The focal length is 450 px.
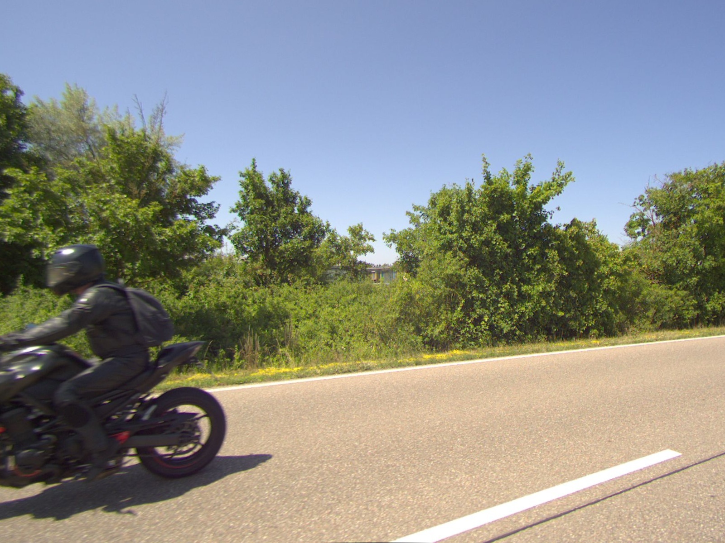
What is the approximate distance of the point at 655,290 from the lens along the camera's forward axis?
14853 mm

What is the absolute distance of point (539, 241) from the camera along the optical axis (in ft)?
42.5

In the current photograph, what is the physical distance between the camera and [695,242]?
16.2 meters

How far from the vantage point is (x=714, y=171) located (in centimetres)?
1666

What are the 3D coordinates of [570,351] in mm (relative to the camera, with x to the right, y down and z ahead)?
(4121, 1528, 8657)

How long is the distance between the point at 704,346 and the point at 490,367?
6.02 m

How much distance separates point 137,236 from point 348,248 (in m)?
15.5

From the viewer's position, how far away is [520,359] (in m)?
7.75

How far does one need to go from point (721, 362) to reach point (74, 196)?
42.0 ft

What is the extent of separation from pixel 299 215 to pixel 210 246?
6.56m

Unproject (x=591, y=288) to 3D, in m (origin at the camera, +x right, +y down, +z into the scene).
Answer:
(7.01, 0.51, 13.37)

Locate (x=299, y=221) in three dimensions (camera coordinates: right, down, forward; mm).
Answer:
(-2319, -1784, 16746)

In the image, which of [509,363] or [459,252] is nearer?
[509,363]

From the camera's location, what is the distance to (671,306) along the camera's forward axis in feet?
51.2

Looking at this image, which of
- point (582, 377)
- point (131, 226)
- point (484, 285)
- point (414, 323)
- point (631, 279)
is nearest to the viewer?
point (582, 377)

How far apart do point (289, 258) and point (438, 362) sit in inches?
403

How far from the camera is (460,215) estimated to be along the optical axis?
461 inches

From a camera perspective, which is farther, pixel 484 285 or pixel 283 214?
pixel 283 214

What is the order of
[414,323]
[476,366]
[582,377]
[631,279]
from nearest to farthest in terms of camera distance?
[582,377], [476,366], [414,323], [631,279]

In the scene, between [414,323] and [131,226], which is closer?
[131,226]

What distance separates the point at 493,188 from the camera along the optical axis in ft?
38.5

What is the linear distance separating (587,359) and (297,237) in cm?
1075

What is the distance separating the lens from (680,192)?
1667 centimetres
